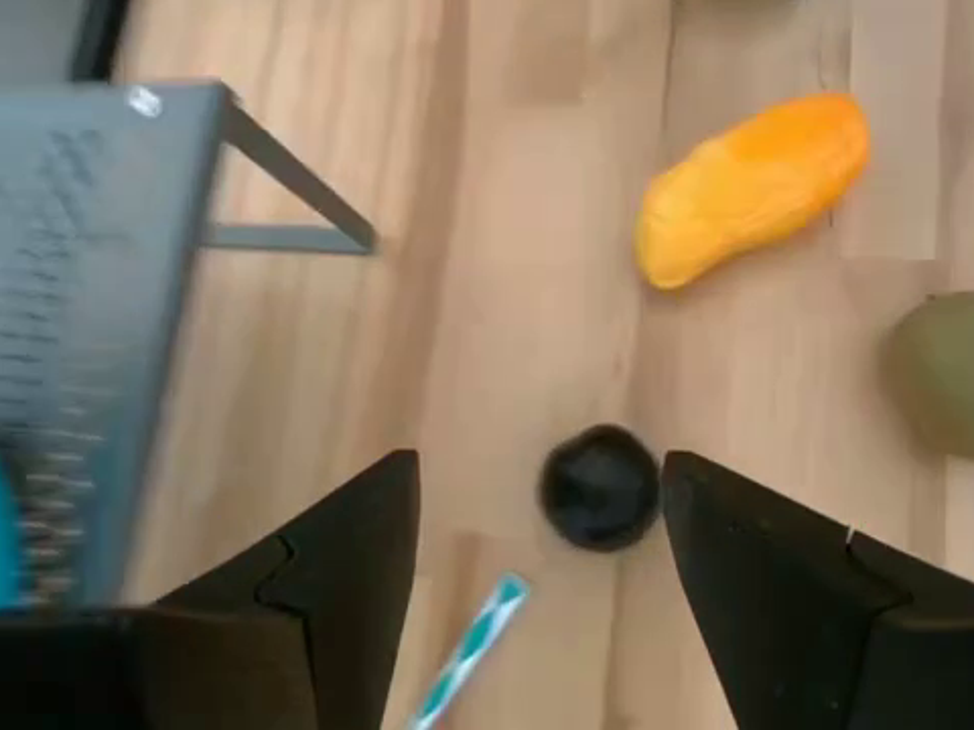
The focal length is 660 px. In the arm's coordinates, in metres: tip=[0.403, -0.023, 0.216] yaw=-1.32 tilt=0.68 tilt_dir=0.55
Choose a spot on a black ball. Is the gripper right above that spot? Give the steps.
Black ball: at (599, 489)
Spot straight below the gripper: (617, 540)
Gap right in the picture ~ -0.006 m
Gap up in the picture ~ 0.021 m
Picture right, in the arm's axes = (cos(yaw), sin(yaw)) = (cos(-1.32), sin(-1.32)) = (0.248, -0.969)
Picture up, in the arm's axes = (-sin(yaw), cos(yaw)) = (0.969, 0.248)
Move = gap right * picture right + gap up * picture up = -0.006 * (0.248, -0.969) + 0.021 * (0.969, 0.248) = (0.019, 0.011) m
New position = tip + move = (0.403, -0.023) + (0.019, 0.011) = (0.422, -0.012) m
Distance to move = sqrt(0.019**2 + 0.011**2) = 0.022 m
Lined up (within 0.02 m)? 0.022 >= 0.02, so no
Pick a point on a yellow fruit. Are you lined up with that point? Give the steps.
Yellow fruit: at (761, 175)
Spot straight below the gripper: (617, 540)
Gap right in the picture ~ 0.075 m
Gap up in the picture ~ 0.154 m
Picture right, in the arm's axes = (cos(yaw), sin(yaw)) = (cos(-1.32), sin(-1.32)) = (0.248, -0.969)
Picture up, in the arm's axes = (-sin(yaw), cos(yaw)) = (0.969, 0.248)
Move = gap right * picture right + gap up * picture up = 0.075 * (0.248, -0.969) + 0.154 * (0.969, 0.248) = (0.168, -0.034) m
New position = tip + move = (0.403, -0.023) + (0.168, -0.034) = (0.571, -0.057) m
Distance to move = sqrt(0.168**2 + (-0.034)**2) = 0.171 m
Lined up (within 0.02 m)? 0.171 >= 0.02, so no
